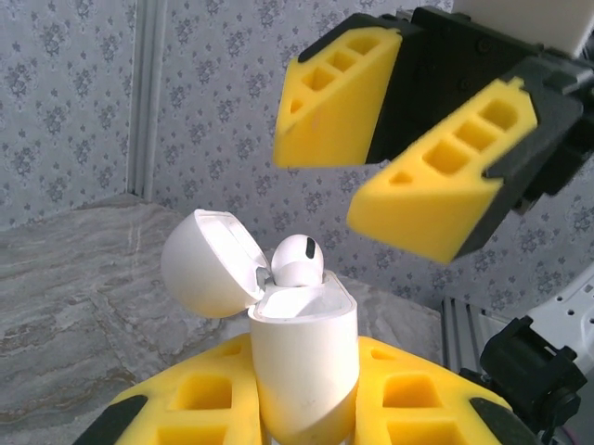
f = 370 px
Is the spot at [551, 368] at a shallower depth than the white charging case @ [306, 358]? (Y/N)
N
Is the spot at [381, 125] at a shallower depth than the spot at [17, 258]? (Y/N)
Y
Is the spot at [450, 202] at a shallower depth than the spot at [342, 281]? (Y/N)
Y
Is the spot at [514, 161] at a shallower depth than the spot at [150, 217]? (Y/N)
Y
